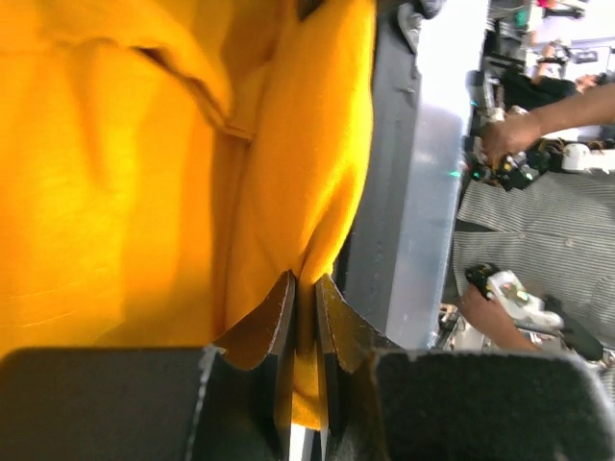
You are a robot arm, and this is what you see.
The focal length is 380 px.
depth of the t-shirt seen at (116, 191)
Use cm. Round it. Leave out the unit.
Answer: 12
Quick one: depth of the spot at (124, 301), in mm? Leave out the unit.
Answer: 125
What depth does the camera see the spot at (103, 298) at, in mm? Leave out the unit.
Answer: 120
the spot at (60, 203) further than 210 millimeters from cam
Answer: nope
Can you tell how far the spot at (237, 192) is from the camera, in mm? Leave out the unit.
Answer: 151
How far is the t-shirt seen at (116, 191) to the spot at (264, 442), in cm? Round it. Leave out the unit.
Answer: 9
